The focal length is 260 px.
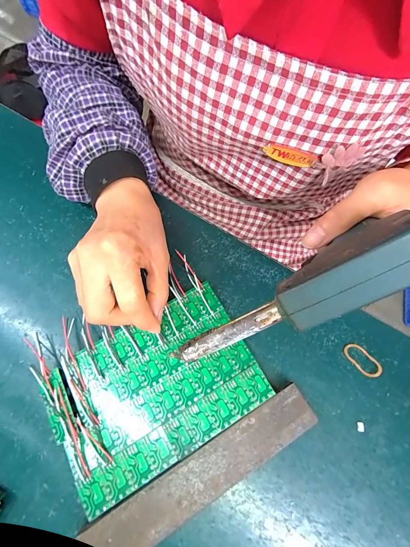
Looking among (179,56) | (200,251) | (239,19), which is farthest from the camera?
(200,251)

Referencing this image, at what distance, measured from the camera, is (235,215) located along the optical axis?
0.339 m

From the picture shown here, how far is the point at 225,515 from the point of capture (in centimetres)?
20.0

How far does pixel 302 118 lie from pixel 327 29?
4.5cm

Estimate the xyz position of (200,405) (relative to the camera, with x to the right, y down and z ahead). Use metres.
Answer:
(-0.004, 0.111, 0.215)

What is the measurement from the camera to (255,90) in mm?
176

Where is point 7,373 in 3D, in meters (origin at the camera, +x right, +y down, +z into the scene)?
(-0.180, 0.091, 0.234)

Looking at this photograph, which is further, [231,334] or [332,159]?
[332,159]

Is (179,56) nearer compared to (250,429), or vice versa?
(179,56)

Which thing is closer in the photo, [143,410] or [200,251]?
[143,410]

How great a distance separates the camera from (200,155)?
264 mm

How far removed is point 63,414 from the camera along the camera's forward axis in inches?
8.33

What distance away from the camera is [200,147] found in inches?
9.62

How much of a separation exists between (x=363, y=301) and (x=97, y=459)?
0.223m

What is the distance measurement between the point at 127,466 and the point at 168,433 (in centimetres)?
3.8

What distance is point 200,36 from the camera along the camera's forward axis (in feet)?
0.522

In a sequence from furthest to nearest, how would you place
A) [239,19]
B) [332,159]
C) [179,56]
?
[332,159], [179,56], [239,19]

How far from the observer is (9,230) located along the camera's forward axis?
28.4 centimetres

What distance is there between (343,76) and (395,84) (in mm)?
33

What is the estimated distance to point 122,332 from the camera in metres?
0.235

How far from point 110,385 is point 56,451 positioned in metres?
0.068

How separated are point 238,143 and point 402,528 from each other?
329 millimetres

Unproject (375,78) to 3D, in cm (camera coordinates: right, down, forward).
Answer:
(10.2, -11.7, 15.4)
